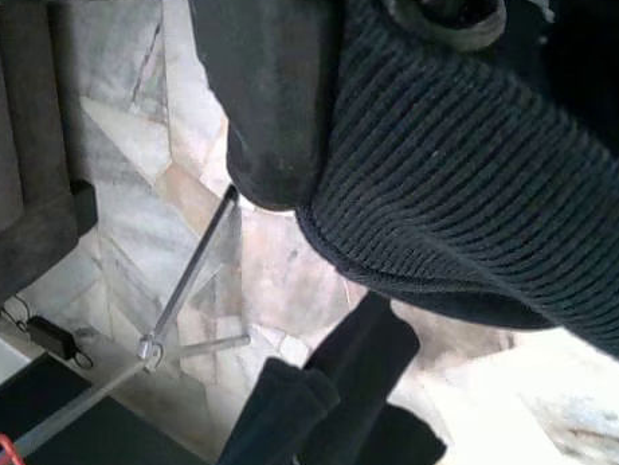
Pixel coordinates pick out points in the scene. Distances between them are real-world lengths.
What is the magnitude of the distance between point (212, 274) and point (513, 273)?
3.955 feet

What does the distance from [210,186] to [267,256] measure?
0.622ft

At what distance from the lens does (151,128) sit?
1.137 meters

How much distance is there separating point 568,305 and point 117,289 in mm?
1538

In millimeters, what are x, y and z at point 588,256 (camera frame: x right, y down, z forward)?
(34, 3, 66)

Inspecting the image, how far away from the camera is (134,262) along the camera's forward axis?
138.7 cm

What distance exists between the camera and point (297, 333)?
1185 mm

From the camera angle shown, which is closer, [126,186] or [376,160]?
[376,160]

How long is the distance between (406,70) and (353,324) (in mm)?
736

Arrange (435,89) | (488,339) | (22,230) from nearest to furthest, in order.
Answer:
(435,89), (488,339), (22,230)

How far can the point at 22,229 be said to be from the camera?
1.179m

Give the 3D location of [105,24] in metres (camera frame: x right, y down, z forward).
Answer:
(-0.410, -0.416, 1.077)

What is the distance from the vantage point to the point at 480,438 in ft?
3.418

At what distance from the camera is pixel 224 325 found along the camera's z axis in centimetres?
130.7

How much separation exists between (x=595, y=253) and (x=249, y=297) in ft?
3.844

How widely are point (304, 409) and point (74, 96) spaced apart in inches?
38.36

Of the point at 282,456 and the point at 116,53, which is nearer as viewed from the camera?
the point at 282,456

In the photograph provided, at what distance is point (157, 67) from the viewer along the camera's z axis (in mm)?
1057

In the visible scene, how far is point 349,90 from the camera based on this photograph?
0.206ft

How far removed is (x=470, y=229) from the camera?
68 millimetres

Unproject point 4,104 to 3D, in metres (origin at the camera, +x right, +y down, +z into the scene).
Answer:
(-0.595, -0.250, 1.041)

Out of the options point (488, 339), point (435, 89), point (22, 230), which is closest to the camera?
point (435, 89)

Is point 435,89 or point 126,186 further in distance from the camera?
point 126,186
